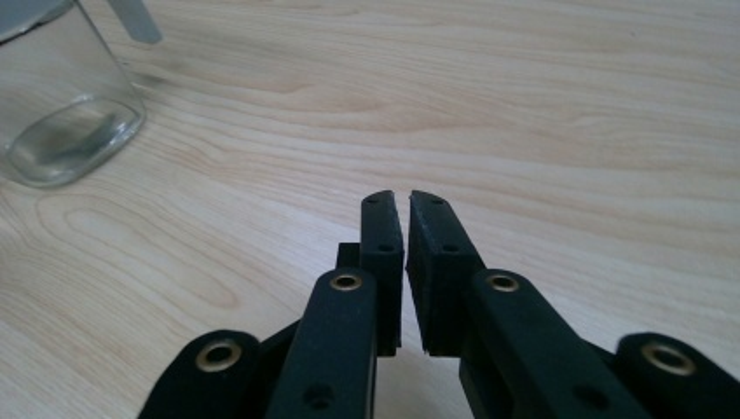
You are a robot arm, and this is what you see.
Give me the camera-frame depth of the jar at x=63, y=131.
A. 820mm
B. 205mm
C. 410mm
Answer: B
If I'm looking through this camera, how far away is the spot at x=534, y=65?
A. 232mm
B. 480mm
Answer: A
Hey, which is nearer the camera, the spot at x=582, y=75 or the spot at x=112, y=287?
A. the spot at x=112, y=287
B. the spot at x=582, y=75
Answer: A
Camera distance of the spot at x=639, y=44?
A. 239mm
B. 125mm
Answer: A
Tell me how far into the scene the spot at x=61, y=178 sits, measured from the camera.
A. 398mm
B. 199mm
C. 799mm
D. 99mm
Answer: B
